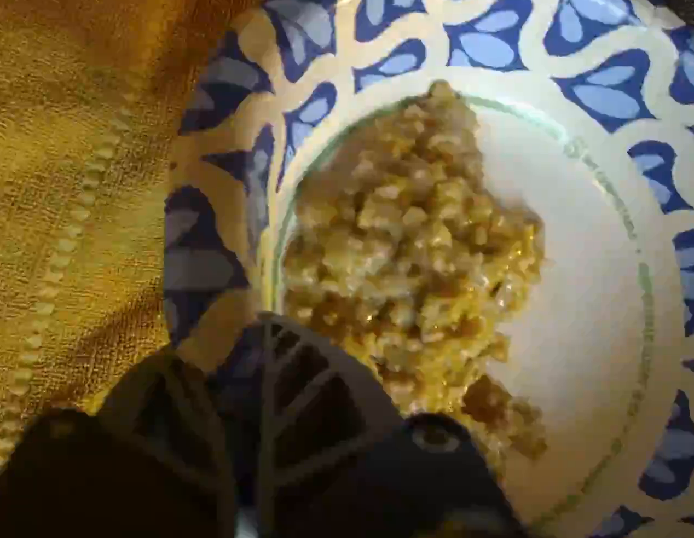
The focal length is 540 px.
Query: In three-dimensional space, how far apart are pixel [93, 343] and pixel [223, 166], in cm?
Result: 11.4 cm
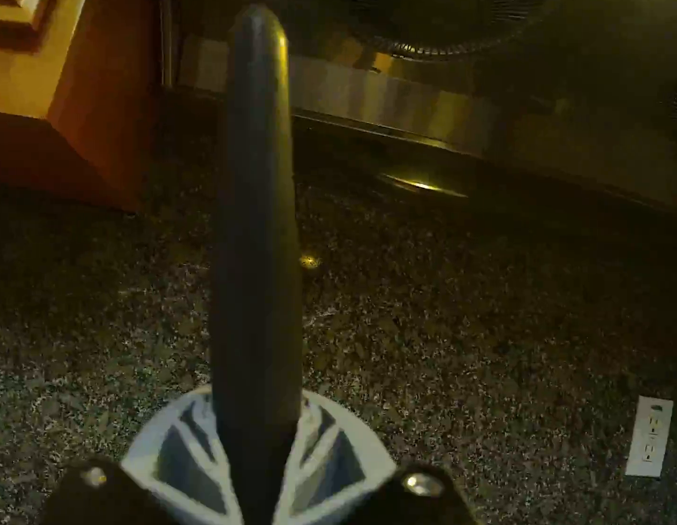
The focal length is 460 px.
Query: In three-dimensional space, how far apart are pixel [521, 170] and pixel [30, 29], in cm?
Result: 55.2 cm
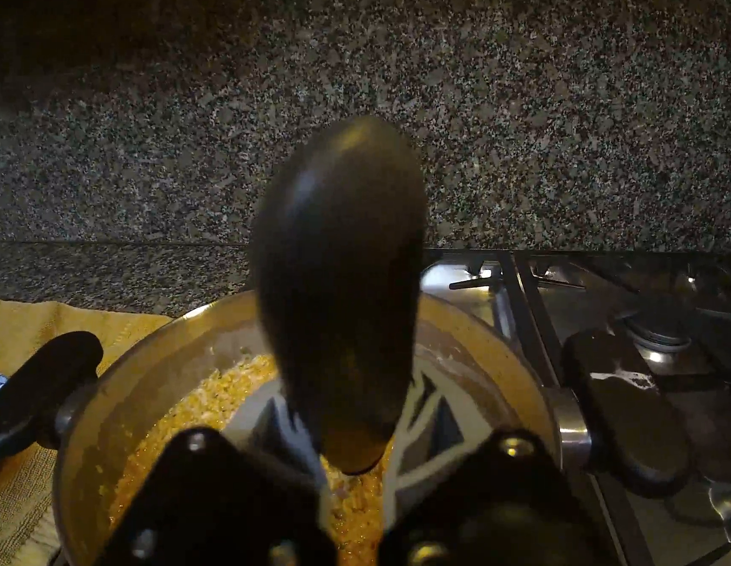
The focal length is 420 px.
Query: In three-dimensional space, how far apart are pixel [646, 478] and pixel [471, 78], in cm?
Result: 47.7 cm
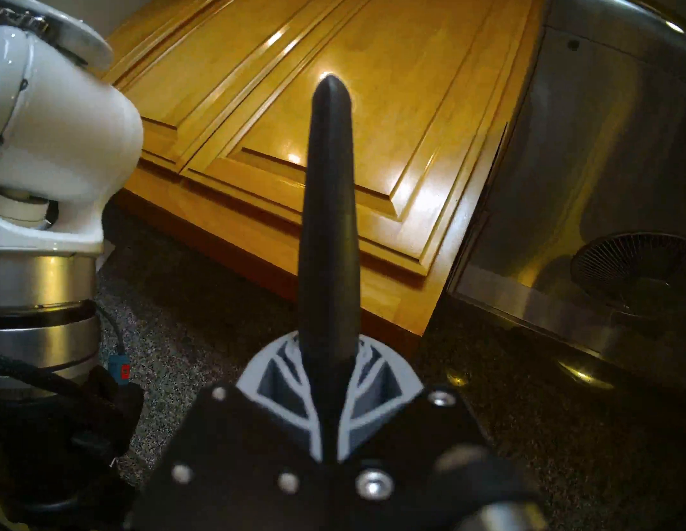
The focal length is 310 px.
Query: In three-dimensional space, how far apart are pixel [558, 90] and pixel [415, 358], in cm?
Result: 48.5 cm
